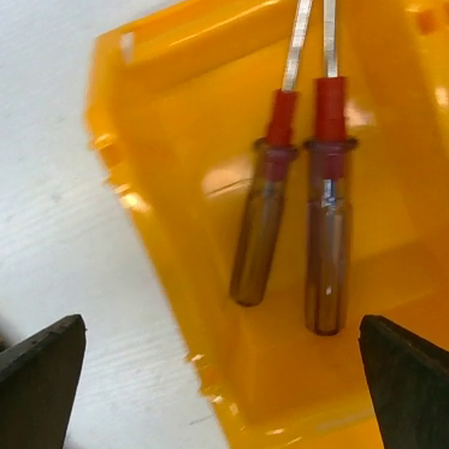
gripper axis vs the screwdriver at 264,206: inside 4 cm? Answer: yes
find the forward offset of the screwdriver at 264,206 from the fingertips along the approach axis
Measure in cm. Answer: 7.3 cm along the approach axis.
